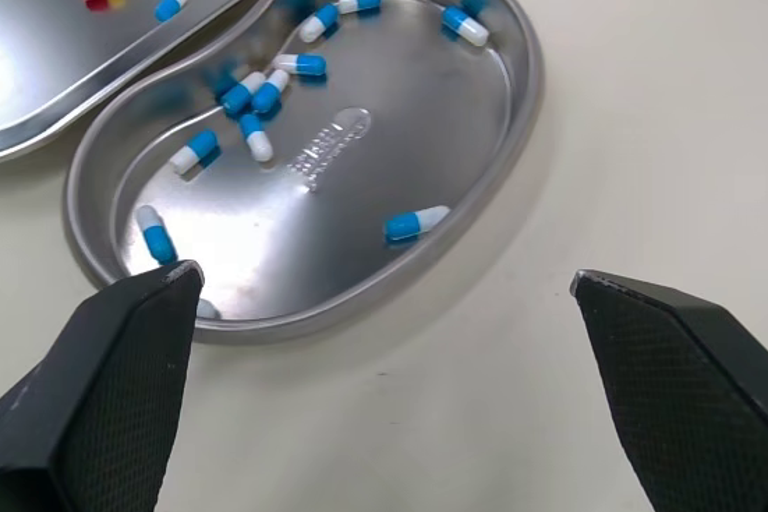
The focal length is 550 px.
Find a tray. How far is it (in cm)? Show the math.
Position in the image: (429, 110)
Edge pixels: (180, 251), (515, 1)
Size in pixels = sqrt((515 - 180)**2 + (251 - 1)**2) = 418 px
Actual size ~ 15.2 cm
Depth = focal length * actual size / size in pixels = 550 * 15.2 / 418 = 20.0 cm
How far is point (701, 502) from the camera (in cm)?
6.8
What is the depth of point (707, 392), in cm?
6.7
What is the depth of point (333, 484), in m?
0.151
